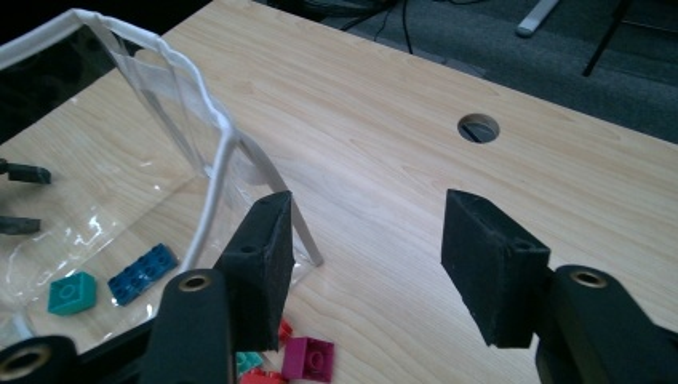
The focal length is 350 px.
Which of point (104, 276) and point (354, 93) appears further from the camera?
point (354, 93)

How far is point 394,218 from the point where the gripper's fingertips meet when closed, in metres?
0.263

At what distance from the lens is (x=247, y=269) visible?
7.0cm

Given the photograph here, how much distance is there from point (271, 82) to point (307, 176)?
185 millimetres

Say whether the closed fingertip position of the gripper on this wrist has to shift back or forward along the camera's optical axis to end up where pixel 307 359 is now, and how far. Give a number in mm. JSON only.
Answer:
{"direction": "forward", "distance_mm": 170}

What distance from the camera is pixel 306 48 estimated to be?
21.43 inches

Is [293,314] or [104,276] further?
[104,276]

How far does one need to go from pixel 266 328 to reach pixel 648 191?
1.443 feet

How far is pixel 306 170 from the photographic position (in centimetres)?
41.5

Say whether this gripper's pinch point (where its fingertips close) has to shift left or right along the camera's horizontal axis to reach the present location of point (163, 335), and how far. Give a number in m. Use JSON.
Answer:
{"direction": "left", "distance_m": 0.036}

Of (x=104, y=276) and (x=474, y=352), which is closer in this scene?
(x=474, y=352)

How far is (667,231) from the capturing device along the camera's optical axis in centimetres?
33.2

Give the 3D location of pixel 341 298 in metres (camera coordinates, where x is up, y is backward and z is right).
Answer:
(-0.101, -0.329, 0.003)

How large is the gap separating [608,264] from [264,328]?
36.6 centimetres

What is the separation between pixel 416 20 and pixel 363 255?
5.240 feet

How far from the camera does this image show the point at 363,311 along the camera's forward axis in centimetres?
32.1

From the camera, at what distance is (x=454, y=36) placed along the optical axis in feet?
5.057

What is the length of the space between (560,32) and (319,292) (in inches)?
66.97

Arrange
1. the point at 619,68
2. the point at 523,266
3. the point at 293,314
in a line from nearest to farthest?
the point at 523,266 → the point at 293,314 → the point at 619,68

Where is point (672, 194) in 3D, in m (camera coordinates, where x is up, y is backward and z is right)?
(-0.002, -0.352, 0.341)

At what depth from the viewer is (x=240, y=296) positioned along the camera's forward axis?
7.2 centimetres

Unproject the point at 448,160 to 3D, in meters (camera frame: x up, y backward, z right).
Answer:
(0.036, -0.402, 0.127)

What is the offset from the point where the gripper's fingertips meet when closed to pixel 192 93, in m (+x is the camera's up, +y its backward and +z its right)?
(0.084, -0.160, -0.123)

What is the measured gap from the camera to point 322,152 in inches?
16.84

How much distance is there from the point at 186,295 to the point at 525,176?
0.395 metres

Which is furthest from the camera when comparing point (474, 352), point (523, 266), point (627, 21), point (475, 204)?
point (627, 21)

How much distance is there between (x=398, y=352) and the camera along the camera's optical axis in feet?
0.981
